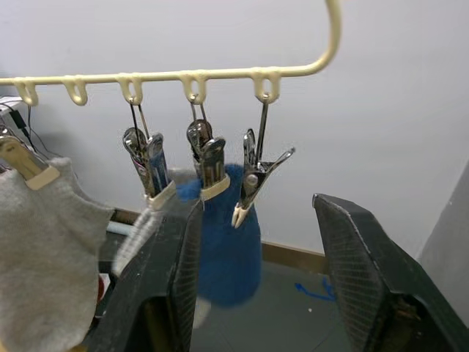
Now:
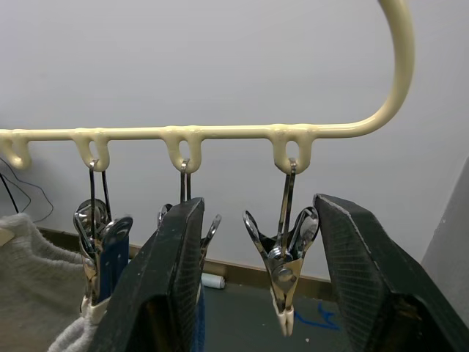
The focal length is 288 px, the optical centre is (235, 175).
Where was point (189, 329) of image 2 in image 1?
on the gripper
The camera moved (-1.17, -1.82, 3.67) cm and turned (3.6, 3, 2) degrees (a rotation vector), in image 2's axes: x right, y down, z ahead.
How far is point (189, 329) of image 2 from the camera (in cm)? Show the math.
Same point in image 1: it moves with the camera, so can't triangulate
Depth by eye ≈ 7.1 cm
